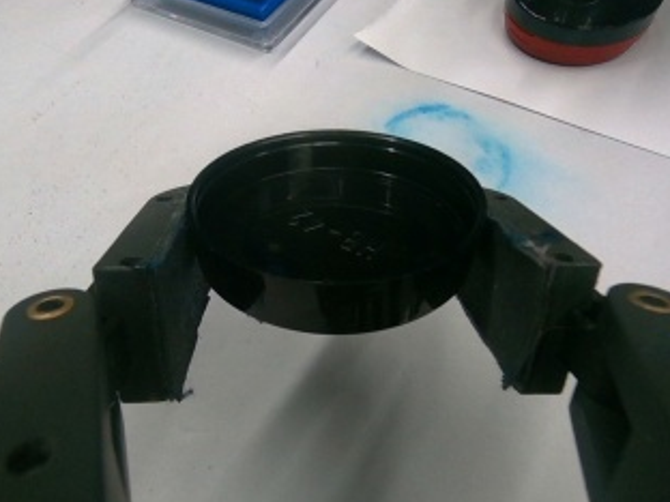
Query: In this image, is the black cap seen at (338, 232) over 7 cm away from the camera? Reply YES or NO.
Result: YES
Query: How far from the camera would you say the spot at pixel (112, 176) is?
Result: Around 17.1 cm
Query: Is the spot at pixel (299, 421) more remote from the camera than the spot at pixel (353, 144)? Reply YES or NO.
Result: YES
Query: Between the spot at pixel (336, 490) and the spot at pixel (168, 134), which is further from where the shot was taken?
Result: The spot at pixel (168, 134)
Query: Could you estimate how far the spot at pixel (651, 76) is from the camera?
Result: Around 17.7 cm
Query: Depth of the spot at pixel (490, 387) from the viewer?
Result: Around 12.6 cm
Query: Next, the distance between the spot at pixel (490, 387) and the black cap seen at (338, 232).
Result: Around 6.6 cm
